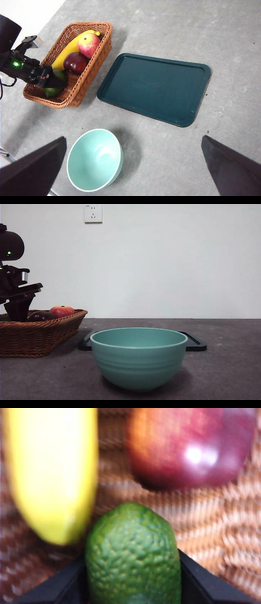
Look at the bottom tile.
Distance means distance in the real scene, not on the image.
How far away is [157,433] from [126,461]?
5.2 centimetres

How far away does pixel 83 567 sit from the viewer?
0.096m

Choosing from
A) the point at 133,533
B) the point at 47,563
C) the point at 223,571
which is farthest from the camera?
the point at 223,571

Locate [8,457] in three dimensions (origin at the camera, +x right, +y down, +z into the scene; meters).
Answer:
(-0.059, -0.023, 0.087)

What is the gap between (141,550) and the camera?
7.7 centimetres

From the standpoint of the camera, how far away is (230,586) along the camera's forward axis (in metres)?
0.075

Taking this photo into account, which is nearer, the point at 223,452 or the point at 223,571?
the point at 223,452

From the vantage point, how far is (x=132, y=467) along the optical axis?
3.86 inches

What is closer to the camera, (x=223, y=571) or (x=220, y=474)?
(x=220, y=474)

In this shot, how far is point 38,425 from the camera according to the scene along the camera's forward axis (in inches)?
3.22

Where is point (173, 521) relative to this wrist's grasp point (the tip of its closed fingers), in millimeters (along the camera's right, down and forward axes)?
(30, -18, 21)

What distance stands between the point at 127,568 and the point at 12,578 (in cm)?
6.9

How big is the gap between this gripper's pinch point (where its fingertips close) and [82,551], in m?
0.039

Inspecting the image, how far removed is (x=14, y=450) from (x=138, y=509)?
0.063 meters

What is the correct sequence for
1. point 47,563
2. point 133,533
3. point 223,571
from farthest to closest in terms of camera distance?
point 223,571 > point 47,563 > point 133,533

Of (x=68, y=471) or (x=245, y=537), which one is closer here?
(x=68, y=471)

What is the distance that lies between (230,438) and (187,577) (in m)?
0.068

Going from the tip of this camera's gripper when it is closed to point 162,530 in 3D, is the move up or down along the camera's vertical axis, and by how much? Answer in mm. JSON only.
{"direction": "up", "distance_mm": 18}

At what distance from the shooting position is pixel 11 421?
83 millimetres

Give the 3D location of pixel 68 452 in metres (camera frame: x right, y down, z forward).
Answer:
(-0.030, -0.025, 0.087)

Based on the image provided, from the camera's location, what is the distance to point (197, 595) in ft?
0.265

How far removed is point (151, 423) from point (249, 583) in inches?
5.21

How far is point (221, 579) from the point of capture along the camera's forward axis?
0.080m

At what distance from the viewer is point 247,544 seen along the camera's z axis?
13.6cm

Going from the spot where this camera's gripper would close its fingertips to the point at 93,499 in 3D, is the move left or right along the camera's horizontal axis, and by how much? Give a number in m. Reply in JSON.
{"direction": "left", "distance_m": 0.024}

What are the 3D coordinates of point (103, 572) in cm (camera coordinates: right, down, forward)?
(-1.3, 2.8, 7.7)

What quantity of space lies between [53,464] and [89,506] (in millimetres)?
29
